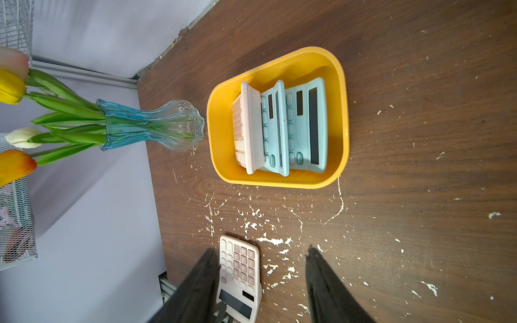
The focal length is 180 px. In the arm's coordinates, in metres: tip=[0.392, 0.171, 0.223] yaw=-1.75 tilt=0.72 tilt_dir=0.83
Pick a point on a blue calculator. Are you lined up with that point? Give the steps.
Blue calculator: at (273, 97)
Spot straight below the gripper: (347, 181)
Offset right in the picture ≈ -0.092 m
Offset up in the picture ≈ 0.112 m
Picture right, in the arm's axes = (cos(yaw), sin(yaw)) = (cos(-1.75), sin(-1.75)) = (-0.178, -0.984)
Picture up, in the arm's axes = (-sin(yaw), cos(yaw)) = (0.984, -0.178)
Move = offset right · picture right + offset up · picture up = -0.092 · (-0.178, -0.984) + 0.112 · (0.984, -0.178) = (0.127, 0.071) m
New position = tip + move = (0.392, 0.171) + (0.127, 0.071) = (0.519, 0.242) m
Distance to move = √(0.127² + 0.071²) = 0.145 m
Lined up (within 0.02 m)? 0.145 ≥ 0.02, so no
